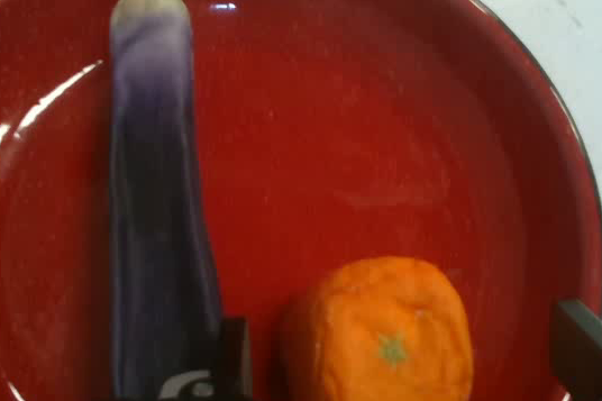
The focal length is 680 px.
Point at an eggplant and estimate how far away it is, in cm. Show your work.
Location: (164, 284)
Edge pixels: (110, 172), (198, 171)
Size in the image = sqrt((198 - 110)^2 + (172 - 171)^2) = 88 px
Physical size ≈ 2.9 cm
Distance = focal length * physical size / size in the image = 680 * 2.9 / 88 = 22.4 cm
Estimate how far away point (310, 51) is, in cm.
28.7
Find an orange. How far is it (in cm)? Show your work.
Location: (376, 352)
Edge pixels: (284, 364), (468, 337)
Size in the image = sqrt((468 - 284)^2 + (364 - 337)^2) = 186 px
Physical size ≈ 5.8 cm
Distance = focal length * physical size / size in the image = 680 * 5.8 / 186 = 21.2 cm
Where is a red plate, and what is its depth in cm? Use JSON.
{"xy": [379, 119], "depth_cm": 27.9}
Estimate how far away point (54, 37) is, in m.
0.263
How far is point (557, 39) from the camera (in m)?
0.302
